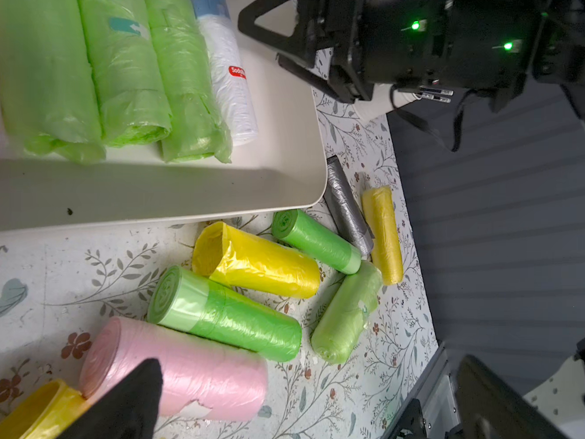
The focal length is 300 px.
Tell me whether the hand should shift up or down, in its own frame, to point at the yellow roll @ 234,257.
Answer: down
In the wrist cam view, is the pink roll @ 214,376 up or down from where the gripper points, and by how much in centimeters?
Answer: down 11.9
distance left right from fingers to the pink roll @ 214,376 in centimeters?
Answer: left 6.8
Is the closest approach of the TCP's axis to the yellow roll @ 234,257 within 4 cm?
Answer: No
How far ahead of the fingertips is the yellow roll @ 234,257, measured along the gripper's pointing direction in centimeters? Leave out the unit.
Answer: 14.6
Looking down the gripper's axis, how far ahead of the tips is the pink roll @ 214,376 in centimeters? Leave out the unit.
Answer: 8.1
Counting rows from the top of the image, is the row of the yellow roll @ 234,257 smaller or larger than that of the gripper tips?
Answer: Smaller
